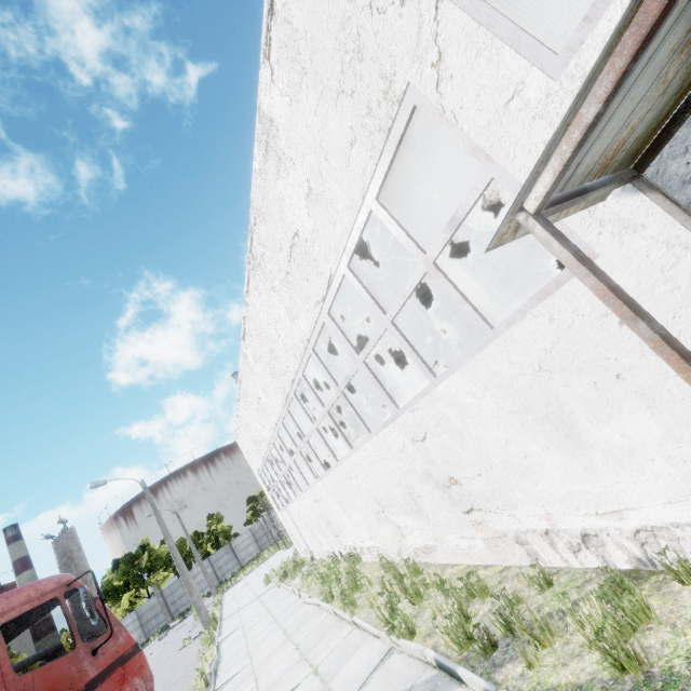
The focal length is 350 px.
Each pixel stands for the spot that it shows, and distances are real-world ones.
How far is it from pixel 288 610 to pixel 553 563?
396 inches

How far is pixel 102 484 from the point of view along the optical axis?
20.2m

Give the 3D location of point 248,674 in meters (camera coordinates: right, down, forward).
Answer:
(-2.35, 7.99, 8.40)

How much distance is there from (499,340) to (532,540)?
2897 mm

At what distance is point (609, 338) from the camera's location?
2.96 meters

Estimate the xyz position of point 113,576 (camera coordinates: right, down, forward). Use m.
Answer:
(-27.27, 27.15, 40.69)

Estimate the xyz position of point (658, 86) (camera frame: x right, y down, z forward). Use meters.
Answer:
(1.53, -1.26, 1.69)

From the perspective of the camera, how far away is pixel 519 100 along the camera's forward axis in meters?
2.80

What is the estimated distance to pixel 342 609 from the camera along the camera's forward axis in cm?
742

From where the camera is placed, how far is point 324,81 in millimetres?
4348

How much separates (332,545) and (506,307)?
1069 centimetres

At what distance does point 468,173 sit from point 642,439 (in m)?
8.71

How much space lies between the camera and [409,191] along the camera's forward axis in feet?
28.3

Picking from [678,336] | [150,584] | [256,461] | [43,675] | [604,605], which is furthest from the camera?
[150,584]

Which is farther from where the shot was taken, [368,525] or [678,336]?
[368,525]

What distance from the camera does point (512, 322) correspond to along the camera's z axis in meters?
3.66

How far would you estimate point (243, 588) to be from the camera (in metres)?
25.0

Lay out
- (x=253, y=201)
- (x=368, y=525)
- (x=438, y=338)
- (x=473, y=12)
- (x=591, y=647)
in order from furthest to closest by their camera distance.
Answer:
(x=438, y=338) → (x=368, y=525) → (x=253, y=201) → (x=591, y=647) → (x=473, y=12)

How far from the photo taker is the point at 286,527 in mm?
19328

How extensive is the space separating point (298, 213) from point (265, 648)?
36.5ft

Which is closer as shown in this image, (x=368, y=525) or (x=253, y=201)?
(x=253, y=201)

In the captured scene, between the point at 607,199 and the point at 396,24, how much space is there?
260cm

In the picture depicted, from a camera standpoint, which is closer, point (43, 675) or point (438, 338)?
point (43, 675)
